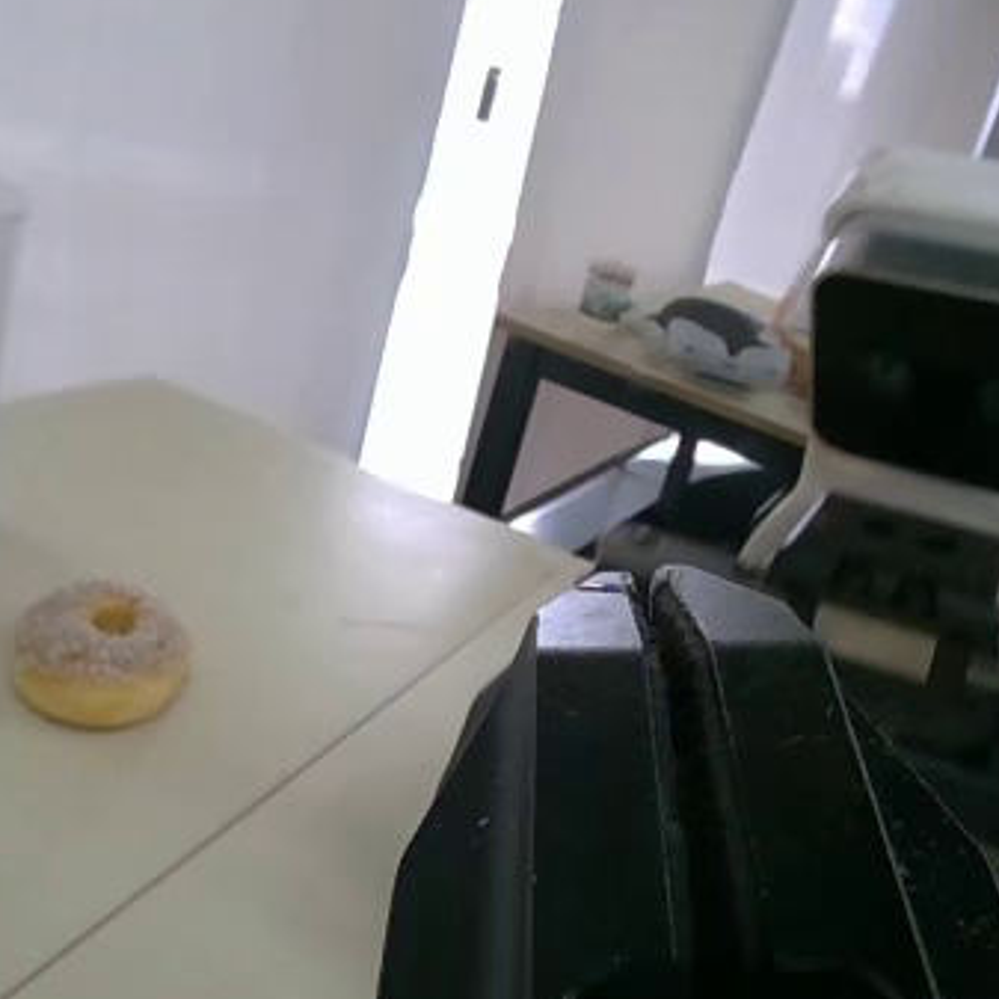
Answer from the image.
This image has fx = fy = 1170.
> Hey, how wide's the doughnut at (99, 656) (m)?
0.074
